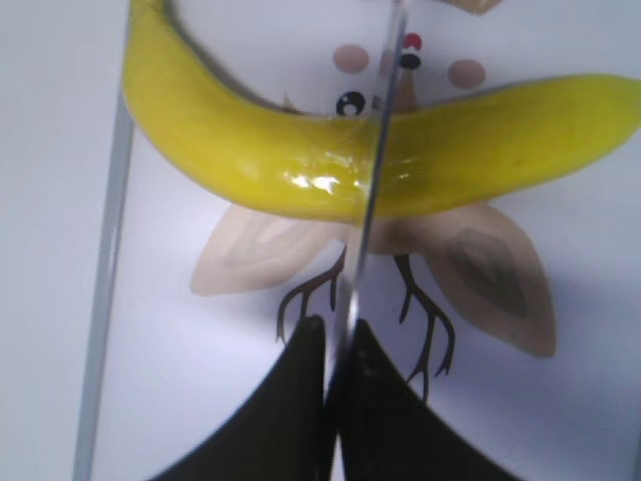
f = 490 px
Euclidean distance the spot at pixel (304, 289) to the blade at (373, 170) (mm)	63
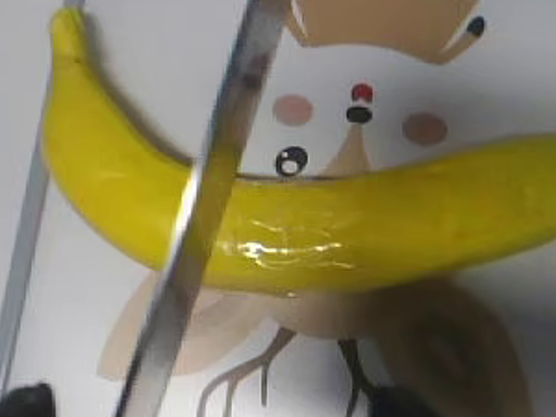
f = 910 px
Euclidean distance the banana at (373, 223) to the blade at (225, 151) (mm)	64
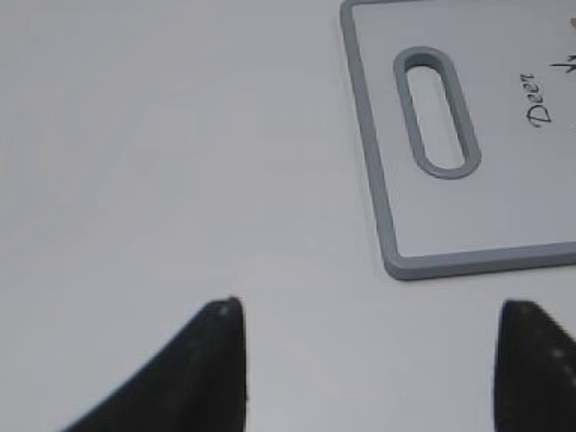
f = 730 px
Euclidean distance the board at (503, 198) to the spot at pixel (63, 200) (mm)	245
